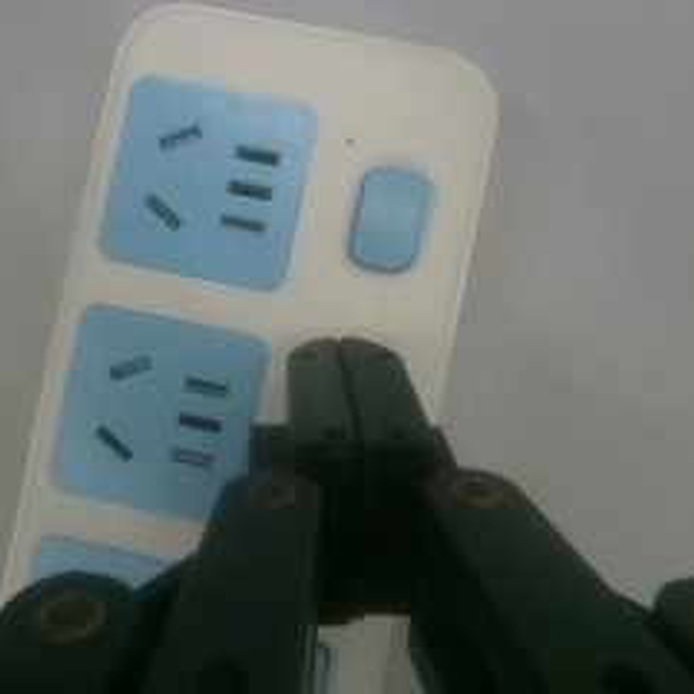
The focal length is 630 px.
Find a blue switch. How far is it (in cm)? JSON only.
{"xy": [388, 229], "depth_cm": 10.4}
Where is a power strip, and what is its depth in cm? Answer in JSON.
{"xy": [281, 212], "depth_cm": 10.8}
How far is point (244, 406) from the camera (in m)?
0.108
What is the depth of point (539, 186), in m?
0.139
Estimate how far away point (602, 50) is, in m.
0.139
